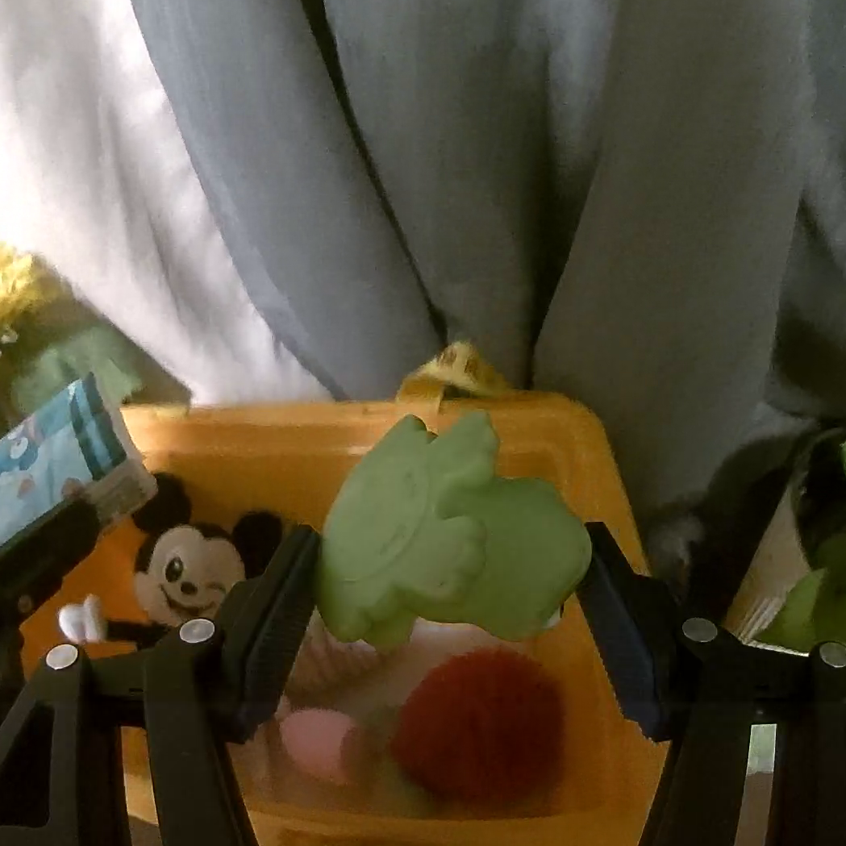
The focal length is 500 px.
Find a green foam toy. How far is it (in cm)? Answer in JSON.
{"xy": [452, 551], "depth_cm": 8.8}
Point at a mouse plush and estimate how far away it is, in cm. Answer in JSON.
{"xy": [181, 571], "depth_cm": 20.1}
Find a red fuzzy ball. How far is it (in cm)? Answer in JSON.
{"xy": [480, 724], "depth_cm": 17.6}
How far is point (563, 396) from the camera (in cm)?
22.7
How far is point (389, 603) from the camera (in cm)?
8.9
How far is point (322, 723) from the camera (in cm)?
19.3
